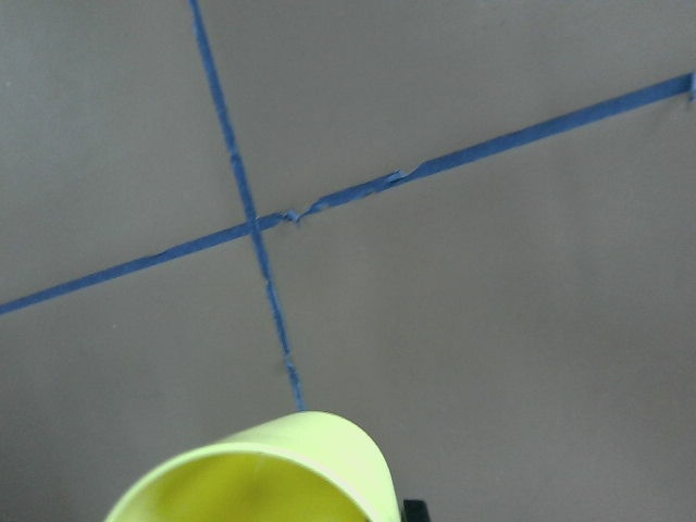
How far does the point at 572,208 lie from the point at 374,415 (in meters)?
0.20

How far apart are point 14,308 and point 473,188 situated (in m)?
0.45

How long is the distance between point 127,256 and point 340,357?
0.21 metres

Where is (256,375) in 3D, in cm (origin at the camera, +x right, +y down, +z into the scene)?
(-7.6, 9.4, 40.7)

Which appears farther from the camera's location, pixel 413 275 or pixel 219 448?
pixel 413 275

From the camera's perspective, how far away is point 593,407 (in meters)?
0.32

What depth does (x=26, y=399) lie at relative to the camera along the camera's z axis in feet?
1.64

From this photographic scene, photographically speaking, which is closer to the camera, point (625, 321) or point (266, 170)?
point (625, 321)

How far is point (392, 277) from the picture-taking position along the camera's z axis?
1.185 feet

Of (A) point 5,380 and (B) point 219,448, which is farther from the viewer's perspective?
(A) point 5,380

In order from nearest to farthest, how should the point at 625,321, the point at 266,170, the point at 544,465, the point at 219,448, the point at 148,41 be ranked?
1. the point at 219,448
2. the point at 625,321
3. the point at 544,465
4. the point at 266,170
5. the point at 148,41

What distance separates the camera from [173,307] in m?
0.43

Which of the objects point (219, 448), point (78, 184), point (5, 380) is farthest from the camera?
point (5, 380)

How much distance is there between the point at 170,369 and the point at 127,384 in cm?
5.1

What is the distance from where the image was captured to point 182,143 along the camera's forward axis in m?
0.41

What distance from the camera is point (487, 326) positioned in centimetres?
34.2

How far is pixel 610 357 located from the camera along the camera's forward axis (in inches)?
12.52

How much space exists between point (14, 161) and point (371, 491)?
489 millimetres

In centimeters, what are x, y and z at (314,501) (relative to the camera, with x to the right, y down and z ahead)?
(-1.2, 8.6, 17.9)

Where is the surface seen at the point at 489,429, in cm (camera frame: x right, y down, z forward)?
(9.7, 11.7, 34.8)

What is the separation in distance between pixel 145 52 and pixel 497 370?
37.2 cm

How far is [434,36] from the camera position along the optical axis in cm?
33.6

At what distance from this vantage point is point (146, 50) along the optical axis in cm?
41.4
